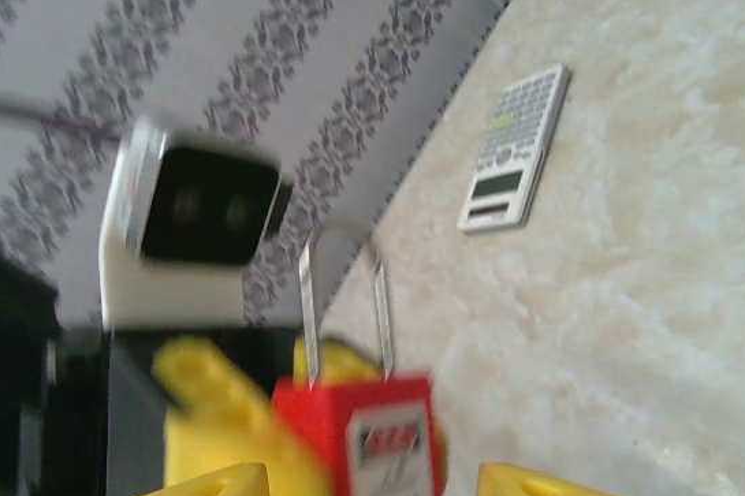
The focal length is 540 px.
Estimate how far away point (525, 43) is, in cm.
59.4
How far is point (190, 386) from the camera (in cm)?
13.1
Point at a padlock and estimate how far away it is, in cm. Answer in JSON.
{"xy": [371, 428], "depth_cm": 12.0}
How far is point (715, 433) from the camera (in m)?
0.282
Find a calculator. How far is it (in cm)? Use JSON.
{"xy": [507, 172], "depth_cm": 49.6}
